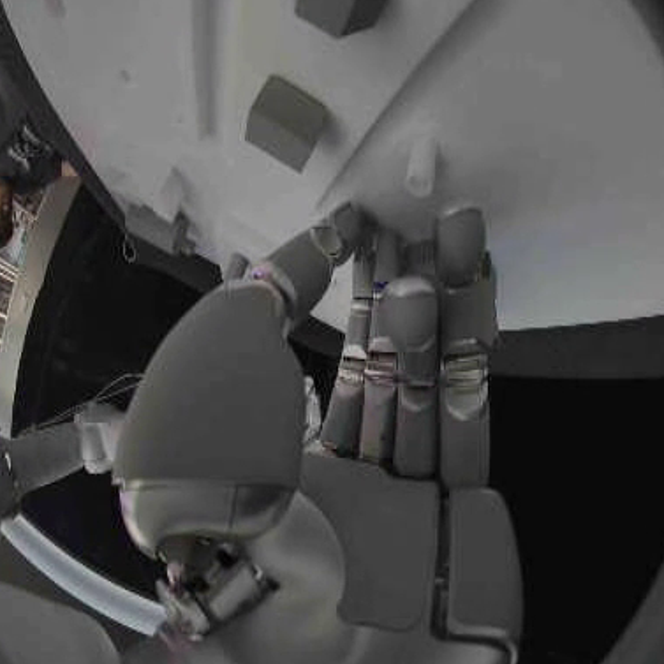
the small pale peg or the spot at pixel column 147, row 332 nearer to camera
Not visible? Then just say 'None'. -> The small pale peg is closer to the camera.
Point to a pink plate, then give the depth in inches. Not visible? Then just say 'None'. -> None
